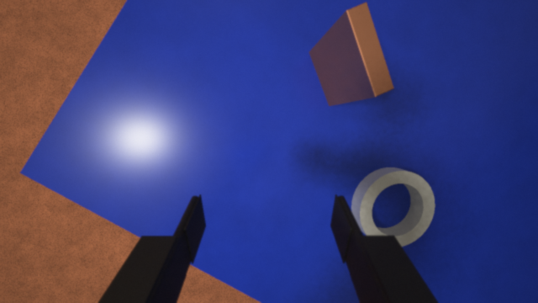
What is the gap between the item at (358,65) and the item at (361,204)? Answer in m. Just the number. 0.113
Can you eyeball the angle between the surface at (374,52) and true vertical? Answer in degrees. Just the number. 90
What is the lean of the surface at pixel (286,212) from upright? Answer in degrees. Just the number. 90
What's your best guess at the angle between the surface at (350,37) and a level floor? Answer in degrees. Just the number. 89
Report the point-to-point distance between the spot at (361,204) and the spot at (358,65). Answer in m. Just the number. 0.186
